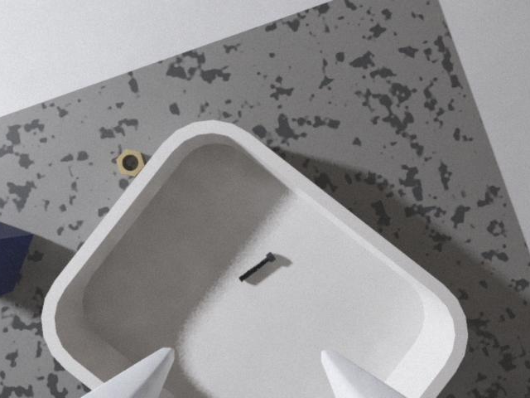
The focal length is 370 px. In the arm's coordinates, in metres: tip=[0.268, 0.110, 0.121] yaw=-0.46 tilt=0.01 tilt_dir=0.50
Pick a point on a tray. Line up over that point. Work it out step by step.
Tray: pixel (263, 319)
Spot straight below the gripper: (247, 308)
Error right in the image ≈ 0.011 m
Error up in the image ≈ -0.006 m
Image right, in the arm's axes = (cos(yaw), sin(yaw)) = (cos(-0.46), sin(-0.46)) = (0.896, -0.444)
Image up, in the arm's axes = (-sin(yaw), cos(yaw)) = (0.444, 0.896)
Move = error right × image right + error up × image up = 0.011 × (0.896, -0.444) + (-0.006) × (0.444, 0.896) = (0.007, -0.010) m
Goal = tip + move = (0.268, 0.110) + (0.007, -0.010) = (0.275, 0.100) m
Length of the move = √(0.007² + (-0.010)²) = 0.012 m
Lined up before the move (within 0.02 m)? 0.012 < 0.02, so yes
